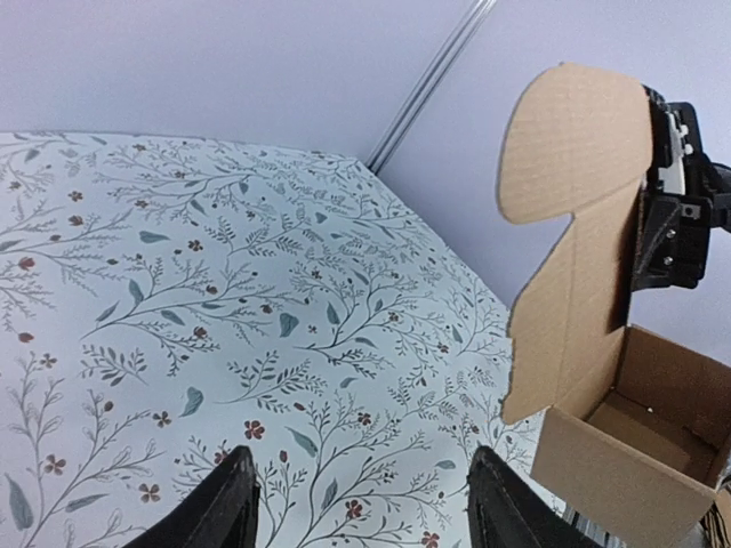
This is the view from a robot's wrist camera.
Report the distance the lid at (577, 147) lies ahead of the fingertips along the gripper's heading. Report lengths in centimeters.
Still 7.7 cm.
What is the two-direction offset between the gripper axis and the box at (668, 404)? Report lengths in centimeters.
Aligning the claw with the box at (668, 404) in gripper coordinates takes 21.2 cm to the right and 8.4 cm down.
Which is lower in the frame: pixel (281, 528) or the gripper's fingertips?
In the frame, pixel (281, 528) appears lower than the gripper's fingertips.
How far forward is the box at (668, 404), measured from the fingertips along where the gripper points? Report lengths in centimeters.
That'd be 8.1 cm.
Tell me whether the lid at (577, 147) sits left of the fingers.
no
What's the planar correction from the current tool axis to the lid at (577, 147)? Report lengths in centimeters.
The in-plane displacement from the gripper axis to the lid at (577, 147) amounts to 8.3 cm to the right and 7.4 cm up.
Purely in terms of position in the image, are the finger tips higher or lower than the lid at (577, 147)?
The finger tips are lower in the image.
